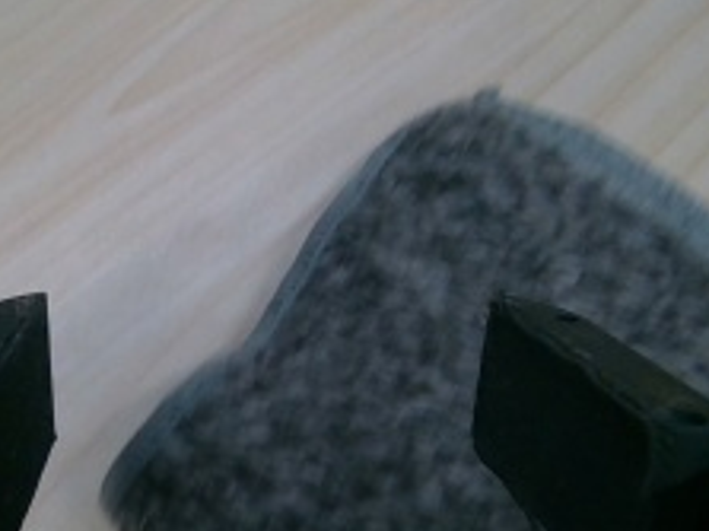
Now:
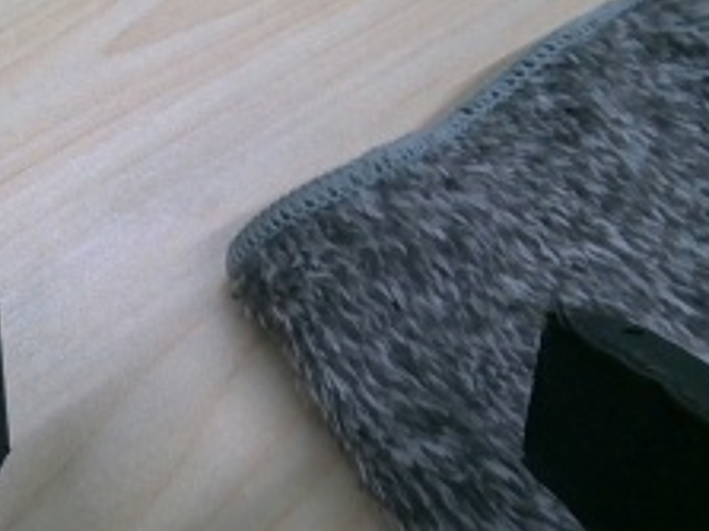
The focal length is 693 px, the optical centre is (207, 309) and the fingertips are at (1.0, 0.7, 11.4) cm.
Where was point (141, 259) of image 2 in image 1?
[146, 277]
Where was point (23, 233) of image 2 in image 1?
[54, 264]
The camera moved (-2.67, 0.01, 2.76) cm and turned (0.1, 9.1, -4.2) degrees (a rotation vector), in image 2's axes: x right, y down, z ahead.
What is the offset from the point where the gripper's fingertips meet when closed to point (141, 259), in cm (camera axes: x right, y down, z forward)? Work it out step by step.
Match in image 1: (146, 277)
Lens distortion: small
Without the rotation = (146, 277) rotated by (-0.1, -9.1, 4.2) degrees = (35, 269)
Shift in x = 35 − 141 = -106 px
Pixels from centre = 35 − 207 = -172 px
Depth = (focal length × move right − pixels from centre × move ahead) ÷ shift = (693 × (-2.67) − (-172) × 2.76) ÷ (-106) = (-1850.31 − (-474.72)) ÷ (-106) = -1375.59 ÷ (-106) = 13.0 cm
Right of the camera = (x − centre x) × depth ÷ focal length = (141 − 207) × 13.0 ÷ 693 = -1.2 cm
Down from the camera = (y − centre y) × depth ÷ focal length = (259 − 309) × 13.0 ÷ 693 = -0.9 cm
Offset = (right, down, depth) − fingertips = (-1.2, -0.9, 13.0) − (1.0, 0.7, 11.4) = (-2.2, -1.6, 1.6) cm
Between the fingers? no
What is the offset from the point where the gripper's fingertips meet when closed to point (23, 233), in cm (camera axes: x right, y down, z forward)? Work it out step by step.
Match in image 1: (54, 264)
Lens distortion: small
Without the rotation = (54, 264) rotated by (-0.1, -9.1, 4.2) degrees = (-63, 247)
Shift in x = -63 − 23 = -86 px
Pixels from centre = -63 − 207 = -270 px
Depth = (focal length × move right − pixels from centre × move ahead) ÷ shift = (693 × (-2.67) − (-270) × 2.76) ÷ (-86) = (-1850.31 − (-745.2)) ÷ (-86) = -1105.11 ÷ (-86) = 12.9 cm
Right of the camera = (x − centre x) × depth ÷ focal length = (23 − 207) × 12.9 ÷ 693 = -3.4 cm
Down from the camera = (y − centre y) × depth ÷ focal length = (233 − 309) × 12.9 ÷ 693 = -1.4 cm
Offset = (right, down, depth) − fingertips = (-3.4, -1.4, 12.9) − (1.0, 0.7, 11.4) = (-4.4, -2.1, 1.5) cm
Between the fingers? no
